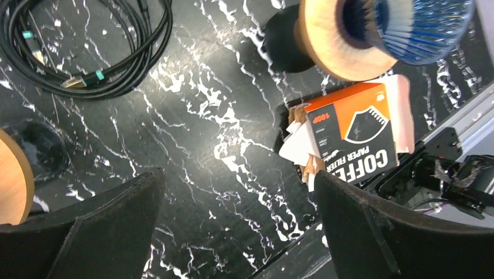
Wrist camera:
How far laterally do the gripper fingers have to travel to be aligned with the filter near (429,32)? Reply in plain English.
15.2cm right, more or less.
Would a 25cm advance of the TCP along its approach vector fall short of the filter near (429,32)?
No
